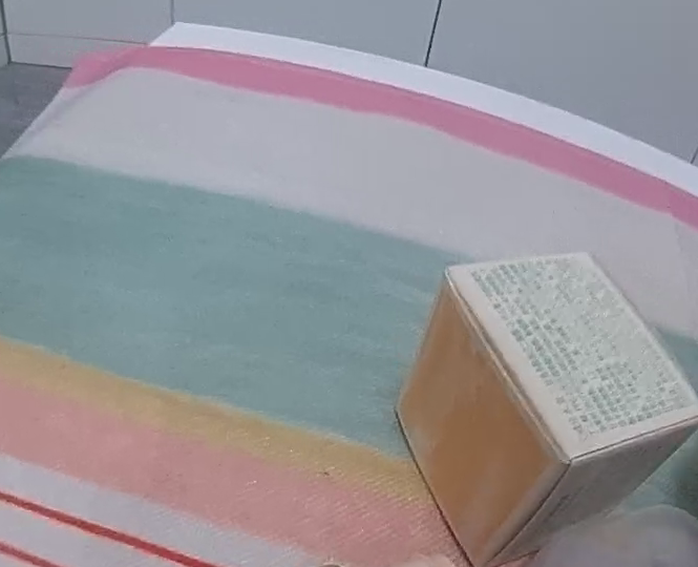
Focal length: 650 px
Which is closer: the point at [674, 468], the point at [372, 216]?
point at [674, 468]
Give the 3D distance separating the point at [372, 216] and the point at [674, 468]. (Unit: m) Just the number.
0.130
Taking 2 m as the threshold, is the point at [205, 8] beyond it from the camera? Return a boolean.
false
